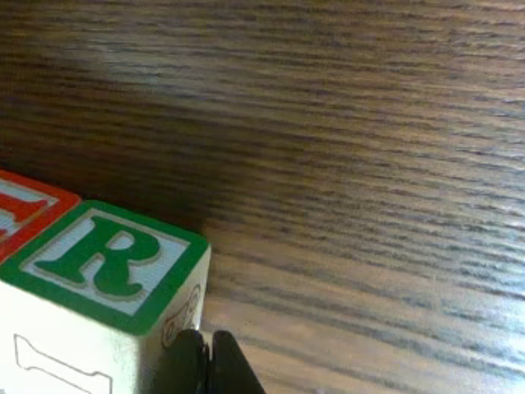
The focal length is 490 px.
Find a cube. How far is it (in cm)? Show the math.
Pixel: (96, 291)
Edges: (18, 250), (158, 357)
Size in pixels = √((158 - 18)² + (357 - 250)²) = 176 px
True size ≈ 3.1 cm
Distance = focal length × true size / size in pixels = 490 × 3.1 / 176 = 8.6 cm
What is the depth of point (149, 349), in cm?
7.8
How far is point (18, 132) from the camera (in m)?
0.109
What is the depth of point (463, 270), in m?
0.086
